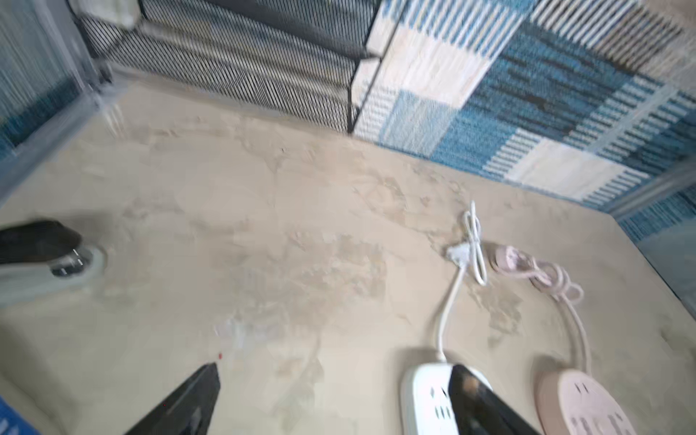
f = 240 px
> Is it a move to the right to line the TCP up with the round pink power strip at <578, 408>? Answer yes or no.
yes
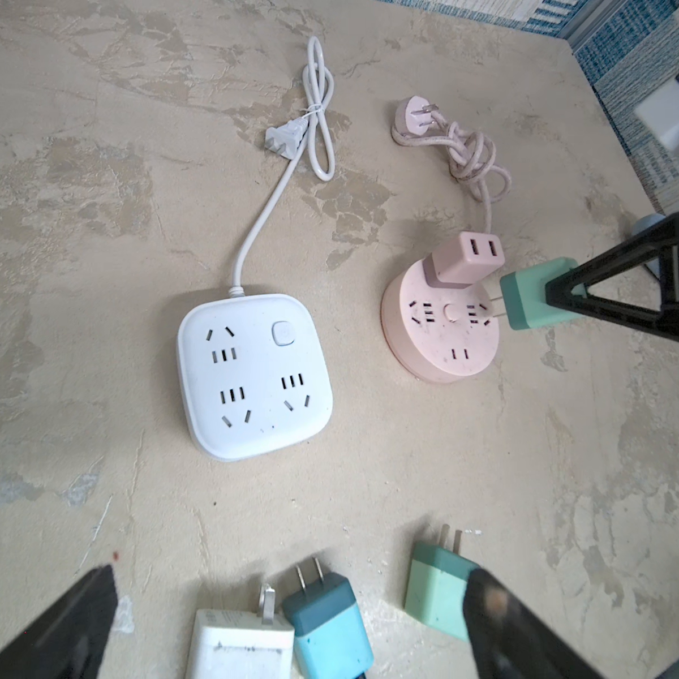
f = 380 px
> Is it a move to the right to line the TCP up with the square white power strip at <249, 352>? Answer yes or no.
no
